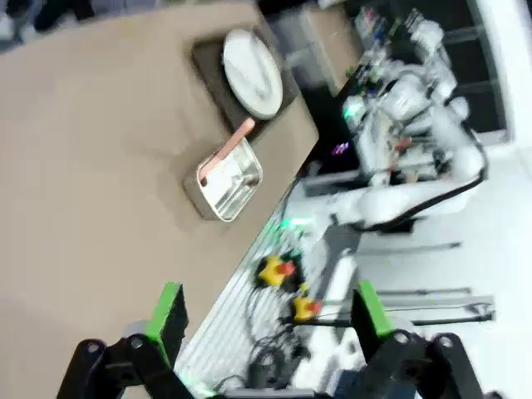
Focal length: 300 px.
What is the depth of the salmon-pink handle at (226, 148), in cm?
54.8
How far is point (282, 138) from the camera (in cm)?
90.2
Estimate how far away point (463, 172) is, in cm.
76.4
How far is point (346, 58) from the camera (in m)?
2.159
